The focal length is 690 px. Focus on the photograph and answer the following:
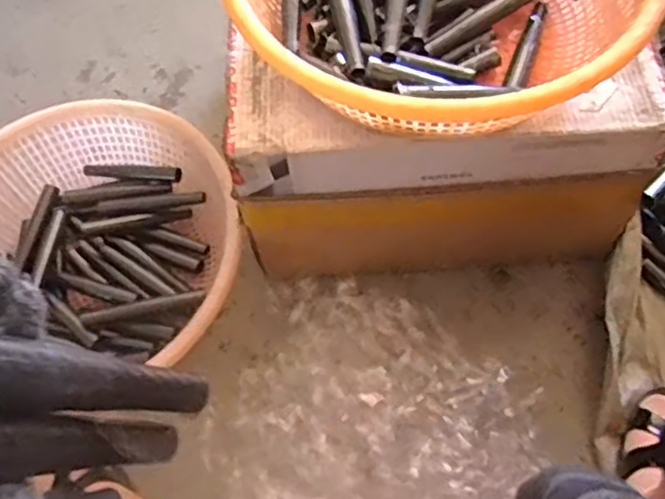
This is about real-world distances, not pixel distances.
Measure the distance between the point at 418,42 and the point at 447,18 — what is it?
0.100 meters

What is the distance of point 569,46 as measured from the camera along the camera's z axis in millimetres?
699

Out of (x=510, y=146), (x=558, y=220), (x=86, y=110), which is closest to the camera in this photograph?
(x=510, y=146)

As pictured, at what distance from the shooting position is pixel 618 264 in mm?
849

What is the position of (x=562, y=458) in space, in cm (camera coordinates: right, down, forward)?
(26.0, 23.3, 80.5)

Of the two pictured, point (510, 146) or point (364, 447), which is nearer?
point (510, 146)

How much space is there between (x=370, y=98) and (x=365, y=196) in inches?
7.87

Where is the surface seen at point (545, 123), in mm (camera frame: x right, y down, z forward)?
(207, -123, 659)

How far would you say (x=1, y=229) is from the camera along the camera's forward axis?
0.943m

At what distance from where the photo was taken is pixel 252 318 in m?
0.967

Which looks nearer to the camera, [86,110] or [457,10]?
[457,10]

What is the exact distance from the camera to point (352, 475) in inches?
29.62

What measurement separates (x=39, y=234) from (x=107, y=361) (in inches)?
29.62

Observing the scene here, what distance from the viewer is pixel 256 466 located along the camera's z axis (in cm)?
80.7

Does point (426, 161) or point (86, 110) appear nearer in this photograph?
point (426, 161)

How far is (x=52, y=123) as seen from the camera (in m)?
0.919

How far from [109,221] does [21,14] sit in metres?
0.478

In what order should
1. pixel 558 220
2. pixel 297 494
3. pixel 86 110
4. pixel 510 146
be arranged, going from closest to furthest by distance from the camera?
pixel 510 146 < pixel 297 494 < pixel 558 220 < pixel 86 110

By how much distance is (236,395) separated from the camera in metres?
0.865

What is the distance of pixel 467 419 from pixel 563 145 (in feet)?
1.073

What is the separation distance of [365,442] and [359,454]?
1.5 cm

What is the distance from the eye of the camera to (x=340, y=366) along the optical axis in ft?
2.607

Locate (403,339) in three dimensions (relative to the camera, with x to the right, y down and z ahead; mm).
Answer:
(86, 107, 848)
